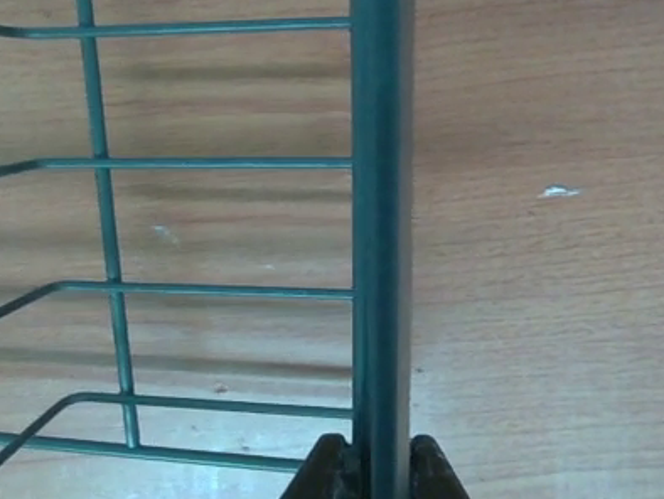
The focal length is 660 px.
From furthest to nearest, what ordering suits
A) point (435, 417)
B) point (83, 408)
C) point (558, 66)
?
point (83, 408), point (435, 417), point (558, 66)

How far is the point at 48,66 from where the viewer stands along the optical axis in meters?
0.18

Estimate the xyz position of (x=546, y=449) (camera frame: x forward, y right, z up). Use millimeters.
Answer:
(177, 58, -54)

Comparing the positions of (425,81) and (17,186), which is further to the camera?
(17,186)

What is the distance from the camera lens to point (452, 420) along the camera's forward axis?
0.18 meters

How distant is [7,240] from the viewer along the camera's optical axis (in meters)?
0.19

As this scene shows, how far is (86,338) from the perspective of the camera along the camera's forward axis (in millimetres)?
196

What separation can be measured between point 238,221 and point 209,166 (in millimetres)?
16

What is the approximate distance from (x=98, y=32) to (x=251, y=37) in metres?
0.04

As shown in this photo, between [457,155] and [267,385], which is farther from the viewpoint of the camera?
[267,385]

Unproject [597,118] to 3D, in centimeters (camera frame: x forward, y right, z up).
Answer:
(15.3, 6.3, 3.1)

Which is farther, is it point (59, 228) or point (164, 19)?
point (59, 228)

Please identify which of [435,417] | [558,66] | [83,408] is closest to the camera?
[558,66]

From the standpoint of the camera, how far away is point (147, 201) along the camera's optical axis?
0.18 m

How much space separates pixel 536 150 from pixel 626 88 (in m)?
0.03

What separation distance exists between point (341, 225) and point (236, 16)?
2.29 inches

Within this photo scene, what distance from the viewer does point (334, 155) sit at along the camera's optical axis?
16.7cm

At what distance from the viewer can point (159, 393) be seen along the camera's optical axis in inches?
7.71

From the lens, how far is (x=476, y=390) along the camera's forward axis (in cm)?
17.7

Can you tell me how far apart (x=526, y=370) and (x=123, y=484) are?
12.7 centimetres

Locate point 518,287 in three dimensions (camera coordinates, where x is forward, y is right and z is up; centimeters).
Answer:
(16.7, 4.8, -1.0)

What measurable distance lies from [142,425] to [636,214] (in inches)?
5.91

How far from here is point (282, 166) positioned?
0.17 meters
